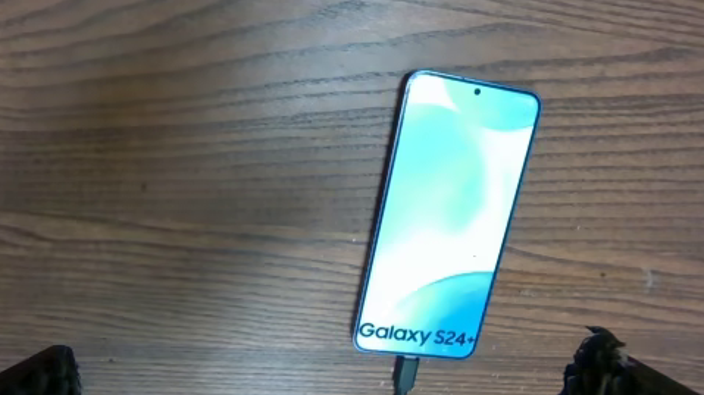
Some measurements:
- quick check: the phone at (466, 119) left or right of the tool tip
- right
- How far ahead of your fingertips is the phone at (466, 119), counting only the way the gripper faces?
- 17.0 cm
